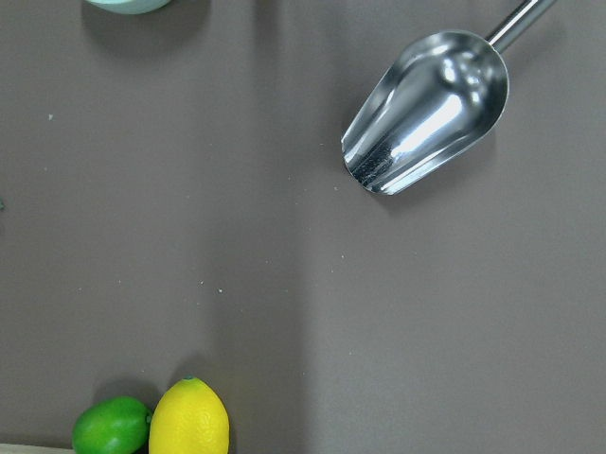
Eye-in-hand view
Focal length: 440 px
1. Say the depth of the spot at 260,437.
40 centimetres.
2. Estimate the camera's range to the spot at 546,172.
38 centimetres.
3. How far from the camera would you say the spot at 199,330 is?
41 centimetres.
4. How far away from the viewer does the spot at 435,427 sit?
38 centimetres.
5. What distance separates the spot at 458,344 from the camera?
38 centimetres.
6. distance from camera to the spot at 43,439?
42 centimetres.
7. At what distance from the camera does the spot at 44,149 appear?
44 centimetres.
